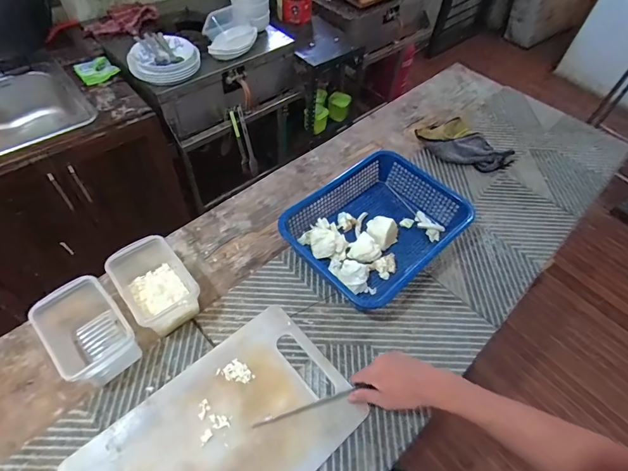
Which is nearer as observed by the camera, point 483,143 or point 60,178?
point 483,143

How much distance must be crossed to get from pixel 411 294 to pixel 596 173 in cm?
65.1

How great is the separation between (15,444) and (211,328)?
1.047 feet

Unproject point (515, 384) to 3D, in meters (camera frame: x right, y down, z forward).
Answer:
(0.861, 0.637, 1.567)

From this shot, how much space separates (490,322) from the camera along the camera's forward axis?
69.6 centimetres

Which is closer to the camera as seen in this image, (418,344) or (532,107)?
(418,344)

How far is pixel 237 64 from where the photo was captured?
1.330 m

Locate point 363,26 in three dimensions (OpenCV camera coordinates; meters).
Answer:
(0.195, -0.828, 1.457)

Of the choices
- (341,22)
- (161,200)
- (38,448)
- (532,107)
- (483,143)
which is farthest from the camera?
(341,22)

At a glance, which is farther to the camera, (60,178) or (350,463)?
(60,178)

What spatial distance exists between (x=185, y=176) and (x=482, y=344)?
1225 mm

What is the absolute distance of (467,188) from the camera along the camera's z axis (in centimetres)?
90.4

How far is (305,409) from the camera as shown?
0.581 meters

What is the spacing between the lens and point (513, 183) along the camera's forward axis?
913mm

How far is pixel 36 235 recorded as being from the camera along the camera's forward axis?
3.892 feet

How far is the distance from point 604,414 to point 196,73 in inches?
83.34

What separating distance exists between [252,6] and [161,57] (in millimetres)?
388

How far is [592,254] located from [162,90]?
7.510ft

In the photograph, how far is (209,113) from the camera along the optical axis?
52.98 inches

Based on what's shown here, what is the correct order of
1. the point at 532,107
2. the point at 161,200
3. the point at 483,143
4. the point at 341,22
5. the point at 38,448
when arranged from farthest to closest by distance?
the point at 341,22 > the point at 161,200 > the point at 532,107 > the point at 483,143 > the point at 38,448

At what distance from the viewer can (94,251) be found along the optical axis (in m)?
1.313

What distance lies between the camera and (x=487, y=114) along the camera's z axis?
1.057 m

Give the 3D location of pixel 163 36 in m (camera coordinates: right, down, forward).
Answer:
(-0.502, -0.665, 1.225)
